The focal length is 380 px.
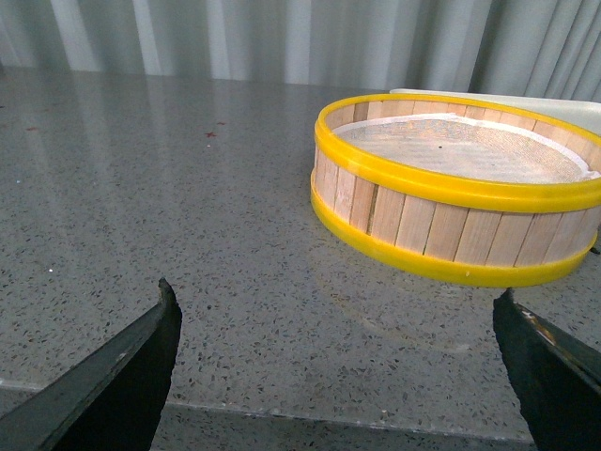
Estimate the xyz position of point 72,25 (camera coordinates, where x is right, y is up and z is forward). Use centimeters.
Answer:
(-43.1, 38.8, 70.3)

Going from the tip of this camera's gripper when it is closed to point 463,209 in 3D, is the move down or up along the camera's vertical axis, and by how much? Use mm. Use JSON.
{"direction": "up", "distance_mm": 33}

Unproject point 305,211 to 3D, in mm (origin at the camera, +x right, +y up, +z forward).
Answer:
(4, 15, 295)

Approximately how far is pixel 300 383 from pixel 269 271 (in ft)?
0.266

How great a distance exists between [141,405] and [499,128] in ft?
1.280

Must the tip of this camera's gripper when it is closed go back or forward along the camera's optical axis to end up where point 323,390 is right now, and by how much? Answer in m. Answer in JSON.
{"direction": "forward", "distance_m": 0.061}

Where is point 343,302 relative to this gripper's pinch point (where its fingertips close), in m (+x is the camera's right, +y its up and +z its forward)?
(0.015, -0.018, 0.108)

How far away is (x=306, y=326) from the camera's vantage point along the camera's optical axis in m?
0.193

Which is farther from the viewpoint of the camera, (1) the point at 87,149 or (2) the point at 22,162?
(1) the point at 87,149

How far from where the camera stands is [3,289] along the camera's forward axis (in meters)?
0.207

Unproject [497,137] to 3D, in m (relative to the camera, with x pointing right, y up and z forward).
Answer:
(0.193, 0.091, 0.364)

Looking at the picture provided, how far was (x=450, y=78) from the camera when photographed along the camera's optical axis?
70.6 centimetres

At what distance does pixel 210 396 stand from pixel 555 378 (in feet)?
0.420

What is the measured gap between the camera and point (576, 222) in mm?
212

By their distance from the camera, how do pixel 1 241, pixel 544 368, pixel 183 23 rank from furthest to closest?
1. pixel 183 23
2. pixel 1 241
3. pixel 544 368

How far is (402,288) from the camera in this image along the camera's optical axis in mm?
222

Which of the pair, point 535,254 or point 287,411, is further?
point 535,254

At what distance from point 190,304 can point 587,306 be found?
228mm

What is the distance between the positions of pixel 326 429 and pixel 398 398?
0.112ft

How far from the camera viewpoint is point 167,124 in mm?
472

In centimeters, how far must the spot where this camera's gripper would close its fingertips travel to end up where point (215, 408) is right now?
8.6

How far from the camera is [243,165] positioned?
370 mm

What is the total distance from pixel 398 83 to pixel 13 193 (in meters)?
0.657

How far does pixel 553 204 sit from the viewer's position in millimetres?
199

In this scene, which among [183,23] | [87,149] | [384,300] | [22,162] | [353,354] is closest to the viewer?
[353,354]

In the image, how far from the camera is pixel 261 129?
0.472m
